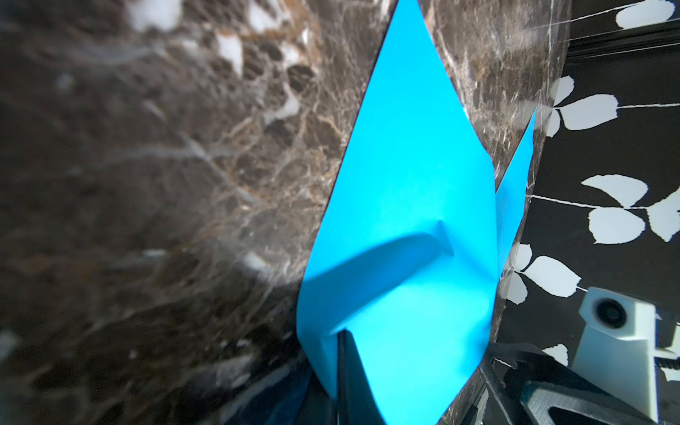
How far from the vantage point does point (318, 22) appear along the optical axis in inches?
2.63

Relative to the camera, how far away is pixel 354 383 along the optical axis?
0.067 metres

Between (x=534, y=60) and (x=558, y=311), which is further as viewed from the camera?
(x=558, y=311)

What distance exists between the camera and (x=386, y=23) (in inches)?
3.42

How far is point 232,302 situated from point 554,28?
21.43 inches

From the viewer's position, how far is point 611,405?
0.465ft

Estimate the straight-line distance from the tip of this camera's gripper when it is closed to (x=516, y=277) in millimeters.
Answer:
689

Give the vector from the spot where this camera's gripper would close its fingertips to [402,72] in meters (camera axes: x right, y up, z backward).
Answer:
(0.028, 0.101, -0.001)

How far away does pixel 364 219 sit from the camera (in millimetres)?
94

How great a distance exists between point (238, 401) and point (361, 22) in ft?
0.384

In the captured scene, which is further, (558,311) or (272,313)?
(558,311)

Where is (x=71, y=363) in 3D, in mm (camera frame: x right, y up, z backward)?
(-48, -27, -43)

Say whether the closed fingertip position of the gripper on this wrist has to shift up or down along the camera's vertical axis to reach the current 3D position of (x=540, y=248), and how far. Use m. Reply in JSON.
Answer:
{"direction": "down", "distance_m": 0.044}

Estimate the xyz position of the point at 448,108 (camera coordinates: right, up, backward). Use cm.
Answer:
(6.2, 5.0, -12.9)

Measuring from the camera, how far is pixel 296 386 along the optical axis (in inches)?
3.44

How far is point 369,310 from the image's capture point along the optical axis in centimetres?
10.1

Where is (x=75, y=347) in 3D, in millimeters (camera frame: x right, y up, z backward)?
(-47, -24, -43)

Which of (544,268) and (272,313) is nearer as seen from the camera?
(272,313)

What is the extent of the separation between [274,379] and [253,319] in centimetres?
2.5

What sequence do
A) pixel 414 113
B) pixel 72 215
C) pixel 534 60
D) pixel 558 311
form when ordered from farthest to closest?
pixel 558 311 > pixel 534 60 > pixel 414 113 > pixel 72 215

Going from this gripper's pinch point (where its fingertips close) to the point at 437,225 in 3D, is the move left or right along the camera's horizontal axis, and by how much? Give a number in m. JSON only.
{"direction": "right", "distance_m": 0.059}

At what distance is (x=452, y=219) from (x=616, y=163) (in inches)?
25.53

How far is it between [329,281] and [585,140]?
75.6 cm

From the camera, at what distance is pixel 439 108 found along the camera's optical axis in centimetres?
12.1

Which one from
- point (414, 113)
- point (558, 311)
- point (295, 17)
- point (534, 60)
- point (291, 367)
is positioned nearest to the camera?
point (295, 17)

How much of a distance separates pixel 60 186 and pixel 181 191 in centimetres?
1.7

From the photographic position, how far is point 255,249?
2.57 inches
